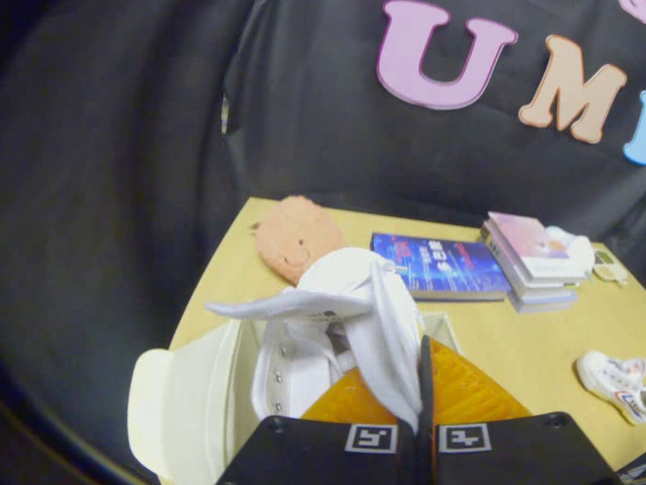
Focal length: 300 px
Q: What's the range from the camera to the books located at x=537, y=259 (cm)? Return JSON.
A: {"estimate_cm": 48.0}
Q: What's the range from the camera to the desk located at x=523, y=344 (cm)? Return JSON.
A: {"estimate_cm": 41.5}
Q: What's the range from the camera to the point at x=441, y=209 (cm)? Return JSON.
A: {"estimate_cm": 79.6}
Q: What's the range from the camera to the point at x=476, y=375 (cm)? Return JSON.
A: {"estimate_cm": 9.8}
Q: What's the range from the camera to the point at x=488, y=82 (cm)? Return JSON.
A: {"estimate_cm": 55.4}
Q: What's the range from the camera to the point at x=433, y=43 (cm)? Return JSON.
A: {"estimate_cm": 51.9}
